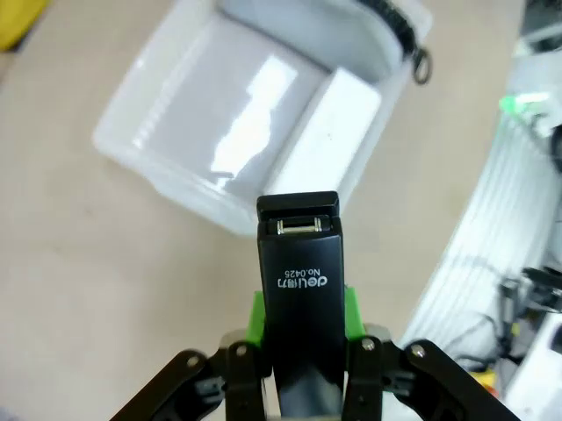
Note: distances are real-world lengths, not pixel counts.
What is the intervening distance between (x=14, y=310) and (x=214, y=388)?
36.1 centimetres

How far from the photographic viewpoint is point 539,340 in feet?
1.80

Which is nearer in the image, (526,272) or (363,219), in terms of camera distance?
(363,219)

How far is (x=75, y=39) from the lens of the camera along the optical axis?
0.27 meters

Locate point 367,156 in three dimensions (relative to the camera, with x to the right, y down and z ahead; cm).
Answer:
(7.7, -5.2, 27.4)

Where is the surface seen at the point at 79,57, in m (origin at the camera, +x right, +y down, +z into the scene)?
(-0.222, -0.174, 0.271)

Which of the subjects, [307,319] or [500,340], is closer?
[307,319]

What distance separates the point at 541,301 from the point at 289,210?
83.9 centimetres

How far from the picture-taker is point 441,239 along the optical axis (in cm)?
38.8

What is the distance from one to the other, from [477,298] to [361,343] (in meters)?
0.65

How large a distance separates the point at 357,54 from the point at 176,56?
0.581 ft

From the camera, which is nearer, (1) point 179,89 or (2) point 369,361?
(2) point 369,361

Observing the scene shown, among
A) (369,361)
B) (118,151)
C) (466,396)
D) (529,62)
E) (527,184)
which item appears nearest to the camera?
(466,396)

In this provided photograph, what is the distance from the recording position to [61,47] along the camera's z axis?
0.865 ft

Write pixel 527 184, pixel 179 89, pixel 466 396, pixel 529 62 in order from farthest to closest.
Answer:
1. pixel 527 184
2. pixel 529 62
3. pixel 179 89
4. pixel 466 396

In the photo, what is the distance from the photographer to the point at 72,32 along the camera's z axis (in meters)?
0.26

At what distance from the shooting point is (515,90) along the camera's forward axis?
535 mm

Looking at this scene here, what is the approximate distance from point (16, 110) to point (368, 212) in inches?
16.99

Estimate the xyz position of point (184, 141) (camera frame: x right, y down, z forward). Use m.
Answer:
(-0.097, -0.074, 0.306)

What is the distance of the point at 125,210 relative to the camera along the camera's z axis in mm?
303

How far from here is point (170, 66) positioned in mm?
280

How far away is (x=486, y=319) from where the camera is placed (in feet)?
2.00

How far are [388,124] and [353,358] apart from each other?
31.8 centimetres
